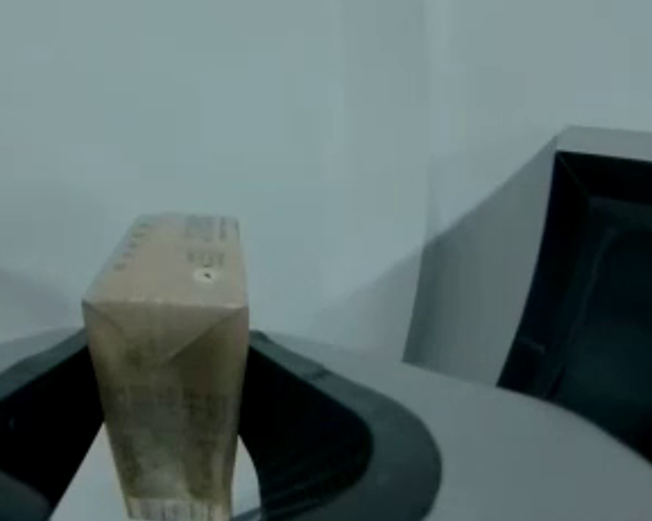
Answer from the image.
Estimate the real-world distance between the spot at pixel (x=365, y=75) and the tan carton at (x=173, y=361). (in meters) Roughly 0.555 m in a straight line.
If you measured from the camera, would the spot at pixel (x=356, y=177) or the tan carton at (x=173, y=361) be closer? It's the tan carton at (x=173, y=361).
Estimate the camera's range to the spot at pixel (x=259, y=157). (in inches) I'd say 20.7 in.
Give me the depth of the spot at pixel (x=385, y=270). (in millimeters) Maybe 614 mm.
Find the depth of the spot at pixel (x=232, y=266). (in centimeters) It's 9.4 cm away.
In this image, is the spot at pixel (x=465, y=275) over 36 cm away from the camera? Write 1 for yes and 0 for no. 1
